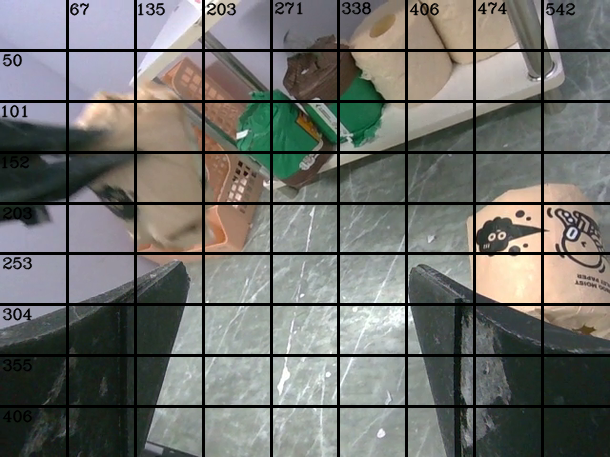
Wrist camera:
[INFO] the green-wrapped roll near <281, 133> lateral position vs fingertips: Left: 4.4 centimetres.
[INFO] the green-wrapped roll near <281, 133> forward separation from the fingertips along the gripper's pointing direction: 38.6 centimetres.
